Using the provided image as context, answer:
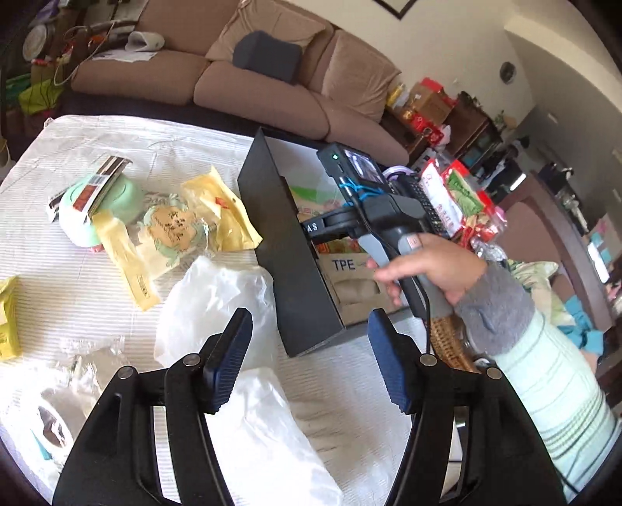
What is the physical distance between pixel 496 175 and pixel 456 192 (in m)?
2.69

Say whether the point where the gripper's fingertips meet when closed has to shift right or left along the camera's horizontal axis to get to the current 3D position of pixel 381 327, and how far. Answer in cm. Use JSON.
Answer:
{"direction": "right", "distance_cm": 3.3}

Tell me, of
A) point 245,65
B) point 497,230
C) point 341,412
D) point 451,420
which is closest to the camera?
point 451,420

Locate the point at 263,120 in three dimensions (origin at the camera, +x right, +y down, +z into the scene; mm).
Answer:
(-192, -553, 895)

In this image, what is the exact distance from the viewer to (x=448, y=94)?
5.776 feet

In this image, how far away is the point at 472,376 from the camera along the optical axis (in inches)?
2.65

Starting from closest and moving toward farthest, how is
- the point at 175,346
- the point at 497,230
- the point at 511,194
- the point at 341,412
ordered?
the point at 175,346, the point at 341,412, the point at 497,230, the point at 511,194

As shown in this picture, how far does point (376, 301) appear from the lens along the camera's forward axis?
0.37 m

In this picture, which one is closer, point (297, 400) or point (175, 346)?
point (175, 346)

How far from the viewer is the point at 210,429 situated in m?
0.16

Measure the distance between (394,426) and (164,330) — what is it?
1.104ft

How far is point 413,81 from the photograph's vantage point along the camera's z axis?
5.290 feet

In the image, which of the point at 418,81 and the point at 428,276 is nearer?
the point at 428,276

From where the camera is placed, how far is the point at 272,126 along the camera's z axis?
93.4 cm

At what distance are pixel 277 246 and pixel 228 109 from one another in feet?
2.71

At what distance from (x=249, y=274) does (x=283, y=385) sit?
13.7 cm

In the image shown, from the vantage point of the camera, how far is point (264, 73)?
96.8cm

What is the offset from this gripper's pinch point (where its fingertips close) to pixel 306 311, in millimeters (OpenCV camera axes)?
(-2, 27, 112)

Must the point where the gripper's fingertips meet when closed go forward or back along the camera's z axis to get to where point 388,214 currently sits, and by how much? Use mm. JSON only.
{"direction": "forward", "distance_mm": 78}

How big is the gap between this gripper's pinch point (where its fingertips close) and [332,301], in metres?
0.08

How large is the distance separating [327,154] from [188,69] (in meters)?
0.97

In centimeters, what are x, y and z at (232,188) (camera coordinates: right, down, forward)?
(-13.7, -11.3, 40.4)

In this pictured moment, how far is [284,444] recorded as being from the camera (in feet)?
0.57

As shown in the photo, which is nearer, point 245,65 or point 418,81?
point 245,65

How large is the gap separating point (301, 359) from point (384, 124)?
1.71 m

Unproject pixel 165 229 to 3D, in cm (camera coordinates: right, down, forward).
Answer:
(-16.5, -2.5, 24.2)

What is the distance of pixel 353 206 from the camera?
0.23 meters
